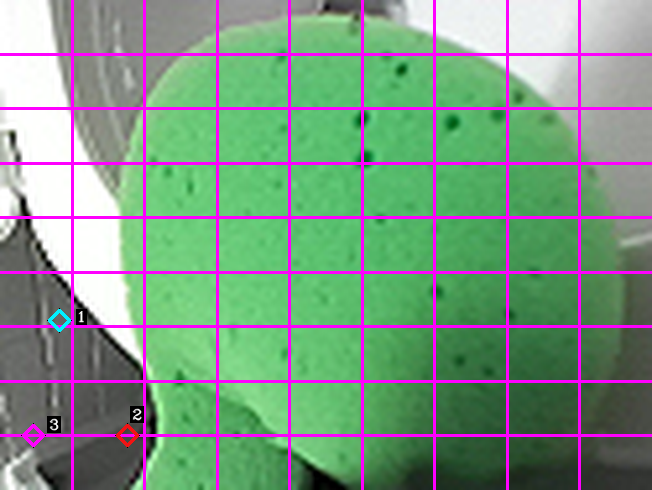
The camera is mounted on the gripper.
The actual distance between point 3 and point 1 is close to 0.238 m.
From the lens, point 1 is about 0.731 m away.
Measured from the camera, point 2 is 0.878 m away.
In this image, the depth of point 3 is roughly 0.775 m.
